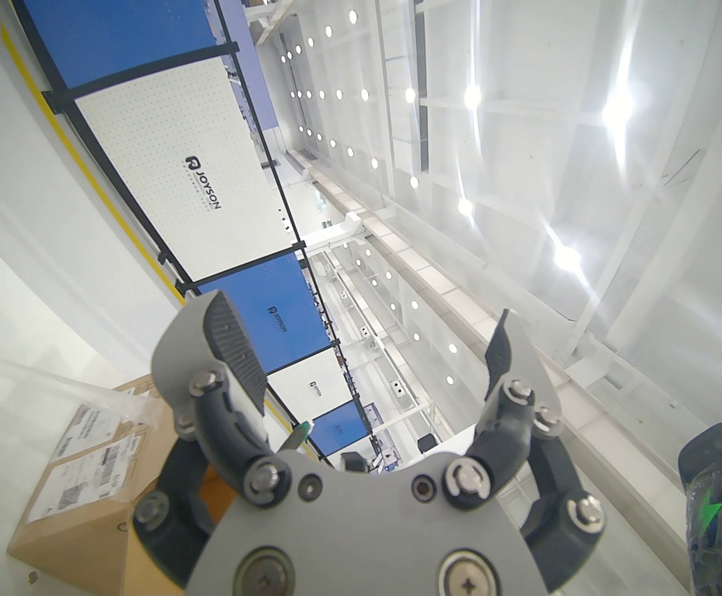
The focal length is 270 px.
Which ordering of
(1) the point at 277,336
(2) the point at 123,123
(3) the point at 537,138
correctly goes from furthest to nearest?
1. (3) the point at 537,138
2. (1) the point at 277,336
3. (2) the point at 123,123

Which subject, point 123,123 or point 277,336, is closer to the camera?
point 123,123

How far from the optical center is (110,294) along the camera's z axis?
58.77 inches

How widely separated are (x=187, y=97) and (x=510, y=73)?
22.477 ft

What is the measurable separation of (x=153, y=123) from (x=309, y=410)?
403.1 cm

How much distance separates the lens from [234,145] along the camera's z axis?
1.977 m

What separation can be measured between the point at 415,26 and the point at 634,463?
40.941 feet

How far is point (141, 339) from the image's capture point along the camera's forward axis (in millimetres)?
1630

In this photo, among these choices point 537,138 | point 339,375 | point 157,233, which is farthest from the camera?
point 537,138

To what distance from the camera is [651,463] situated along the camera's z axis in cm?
529.4

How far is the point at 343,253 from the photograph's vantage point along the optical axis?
14.276m

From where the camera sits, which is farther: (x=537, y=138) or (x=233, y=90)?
(x=537, y=138)

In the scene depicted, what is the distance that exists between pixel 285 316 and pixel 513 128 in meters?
6.805

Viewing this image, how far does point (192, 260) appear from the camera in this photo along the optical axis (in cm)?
234.0

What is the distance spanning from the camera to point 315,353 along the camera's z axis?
142.74 inches

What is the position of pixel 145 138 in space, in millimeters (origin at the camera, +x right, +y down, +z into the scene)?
(-1527, -1098, 1746)

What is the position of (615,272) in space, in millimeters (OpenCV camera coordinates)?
(5179, -546, 5382)

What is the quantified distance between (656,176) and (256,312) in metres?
6.554

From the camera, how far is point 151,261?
206.4 centimetres

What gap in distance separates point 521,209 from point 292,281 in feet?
21.499

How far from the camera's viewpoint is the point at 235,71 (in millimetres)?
1743

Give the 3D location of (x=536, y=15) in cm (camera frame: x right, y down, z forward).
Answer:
(321.1, -540.4, 455.6)

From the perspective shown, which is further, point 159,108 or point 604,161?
point 604,161
